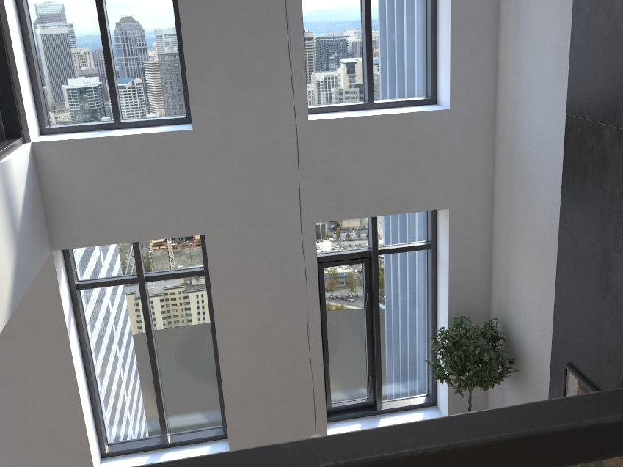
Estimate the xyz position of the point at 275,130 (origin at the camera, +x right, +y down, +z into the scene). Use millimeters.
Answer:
(-313, -896, 5667)

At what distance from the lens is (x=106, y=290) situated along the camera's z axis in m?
6.36

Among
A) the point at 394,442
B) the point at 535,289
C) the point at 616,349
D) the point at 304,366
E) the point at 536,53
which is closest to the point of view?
the point at 394,442

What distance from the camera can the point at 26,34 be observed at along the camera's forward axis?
5.42 metres

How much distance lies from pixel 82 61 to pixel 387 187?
2905 millimetres

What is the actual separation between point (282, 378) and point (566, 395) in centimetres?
282

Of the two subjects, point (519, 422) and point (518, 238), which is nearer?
point (519, 422)

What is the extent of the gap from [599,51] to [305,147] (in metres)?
2.68

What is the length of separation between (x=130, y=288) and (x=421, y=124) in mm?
3196

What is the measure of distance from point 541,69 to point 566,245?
154 cm

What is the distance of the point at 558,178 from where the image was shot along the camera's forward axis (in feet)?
16.3

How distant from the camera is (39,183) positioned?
5490 millimetres

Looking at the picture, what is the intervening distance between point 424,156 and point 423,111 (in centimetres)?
42

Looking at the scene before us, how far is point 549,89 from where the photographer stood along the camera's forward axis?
16.2 feet

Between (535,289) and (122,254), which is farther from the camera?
(122,254)

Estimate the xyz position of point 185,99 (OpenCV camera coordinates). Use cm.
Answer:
(-112, -119, 579)

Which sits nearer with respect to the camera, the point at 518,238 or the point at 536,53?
the point at 536,53

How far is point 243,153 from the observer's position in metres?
5.69

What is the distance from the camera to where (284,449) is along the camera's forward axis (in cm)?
64

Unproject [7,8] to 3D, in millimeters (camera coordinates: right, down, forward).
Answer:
(-2361, -1753, 5095)

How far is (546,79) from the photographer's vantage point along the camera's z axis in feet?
16.3

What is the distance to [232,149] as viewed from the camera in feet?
18.5

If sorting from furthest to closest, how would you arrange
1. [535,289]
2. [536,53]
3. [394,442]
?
[535,289] → [536,53] → [394,442]
